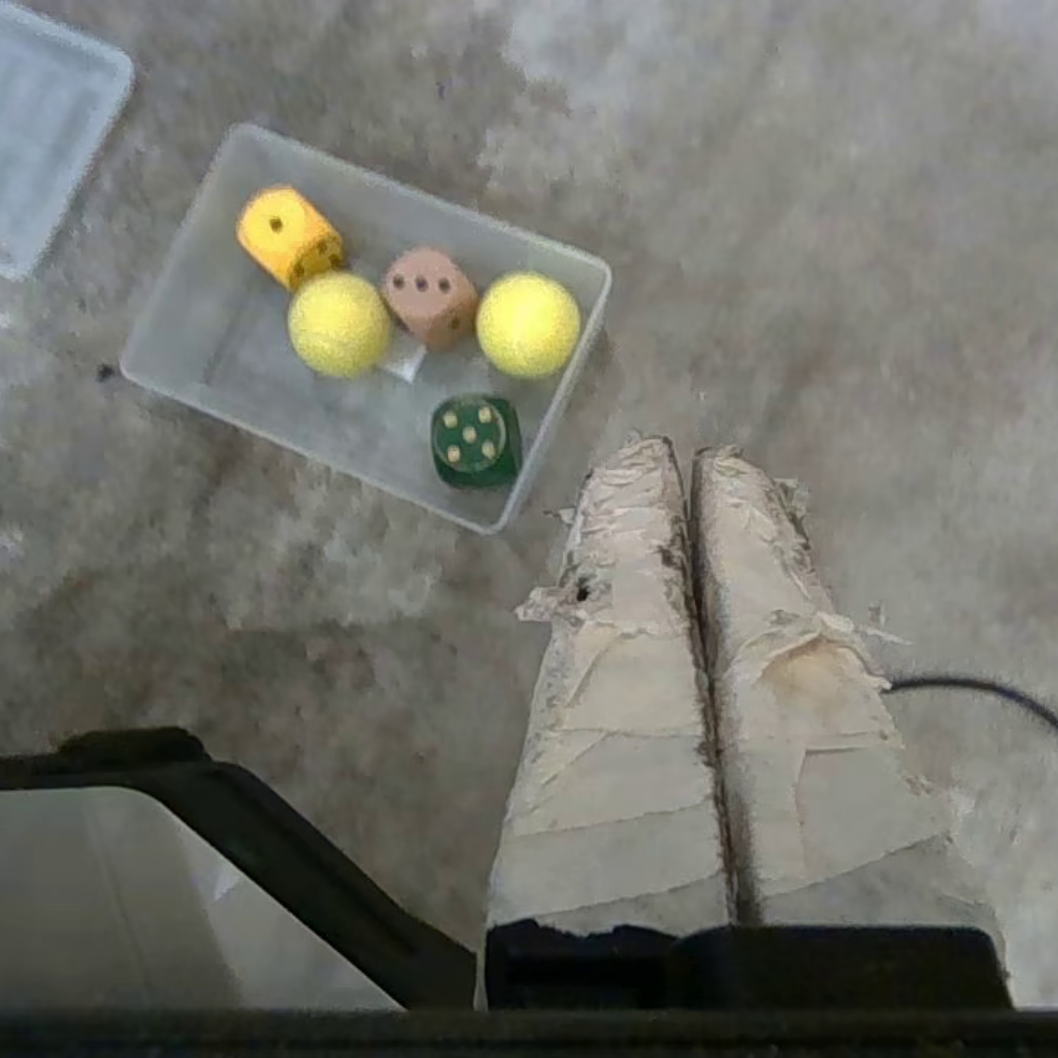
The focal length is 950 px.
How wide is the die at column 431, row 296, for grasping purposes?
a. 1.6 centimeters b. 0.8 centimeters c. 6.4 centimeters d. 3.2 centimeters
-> c.
